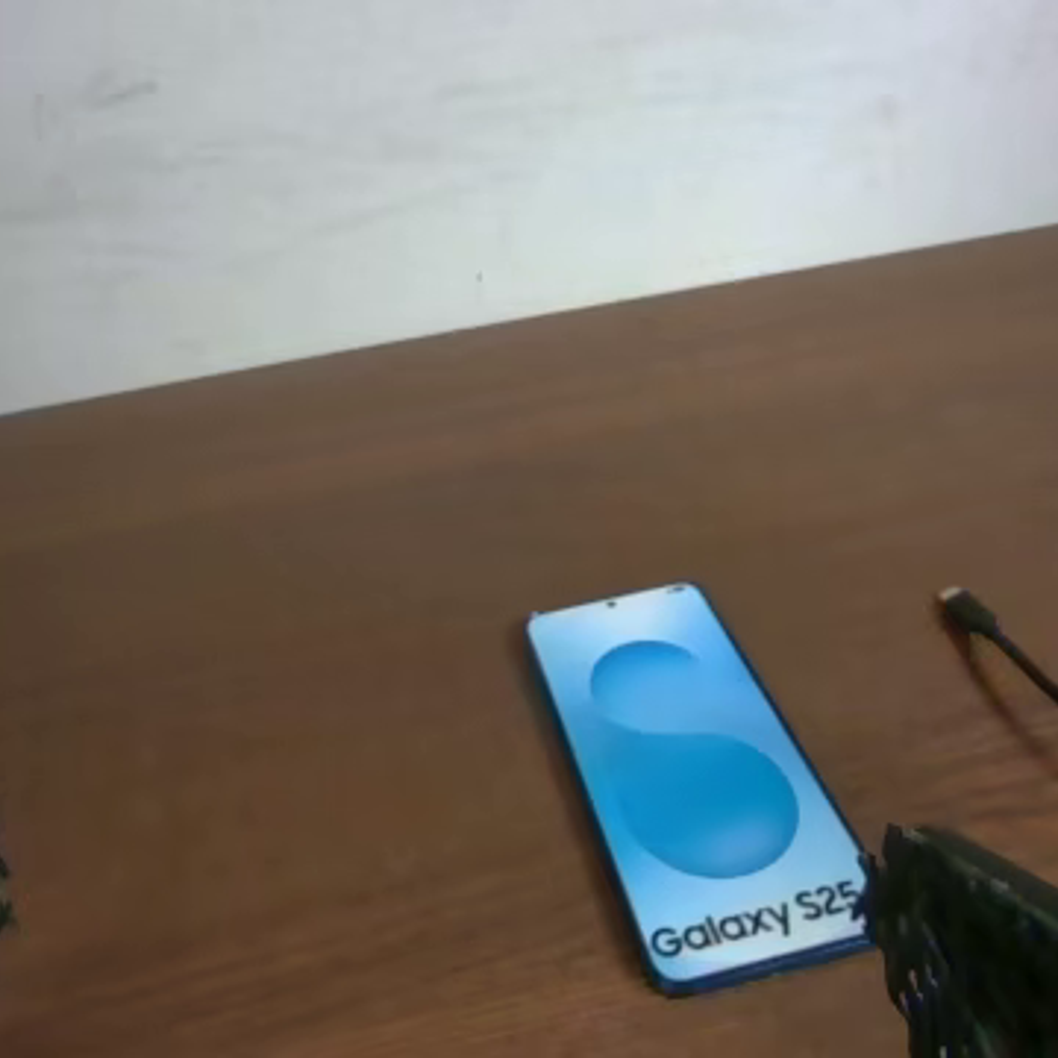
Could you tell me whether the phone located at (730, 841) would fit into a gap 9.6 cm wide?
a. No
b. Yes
b
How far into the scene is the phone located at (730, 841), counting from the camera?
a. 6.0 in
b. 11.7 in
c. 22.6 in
b
